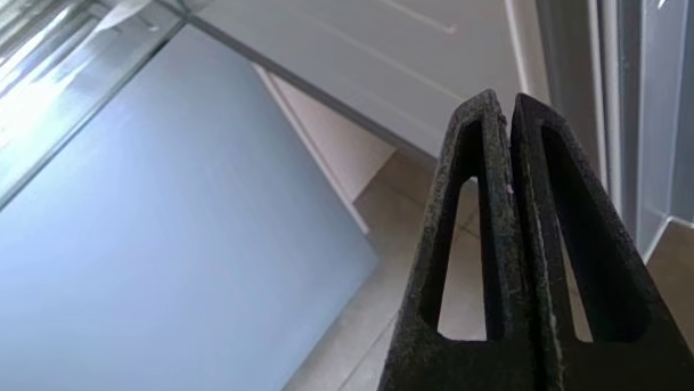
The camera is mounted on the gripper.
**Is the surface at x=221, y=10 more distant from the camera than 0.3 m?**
yes

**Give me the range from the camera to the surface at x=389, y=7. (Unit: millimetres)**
326 mm or so.

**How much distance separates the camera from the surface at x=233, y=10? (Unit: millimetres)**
516 mm, roughly.

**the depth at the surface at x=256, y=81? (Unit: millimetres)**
The camera is 915 mm from the surface at x=256, y=81.

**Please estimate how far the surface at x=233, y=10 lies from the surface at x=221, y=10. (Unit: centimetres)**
It's about 2.3 cm.

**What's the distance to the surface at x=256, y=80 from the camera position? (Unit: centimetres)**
Looks like 91.3 cm.

